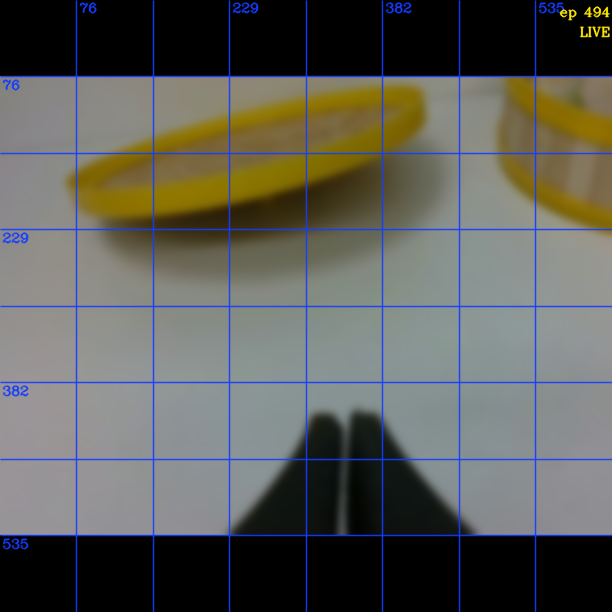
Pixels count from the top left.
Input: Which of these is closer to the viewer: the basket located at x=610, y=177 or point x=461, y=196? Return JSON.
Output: {"estimate": "basket located at x=610, y=177"}
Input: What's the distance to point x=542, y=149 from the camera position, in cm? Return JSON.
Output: {"estimate_cm": 38.8}
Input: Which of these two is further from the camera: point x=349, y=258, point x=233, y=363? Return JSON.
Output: {"estimate": "point x=349, y=258"}
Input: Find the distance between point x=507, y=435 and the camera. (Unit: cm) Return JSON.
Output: {"estimate_cm": 26.3}
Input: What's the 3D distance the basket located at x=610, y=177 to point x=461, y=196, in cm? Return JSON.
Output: {"estimate_cm": 10.2}
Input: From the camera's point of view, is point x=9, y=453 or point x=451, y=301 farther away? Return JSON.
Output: {"estimate": "point x=451, y=301"}
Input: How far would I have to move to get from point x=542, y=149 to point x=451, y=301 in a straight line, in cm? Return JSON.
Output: {"estimate_cm": 13.8}
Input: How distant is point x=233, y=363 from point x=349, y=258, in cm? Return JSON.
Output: {"estimate_cm": 11.3}
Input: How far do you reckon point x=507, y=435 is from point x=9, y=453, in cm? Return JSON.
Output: {"estimate_cm": 23.7}
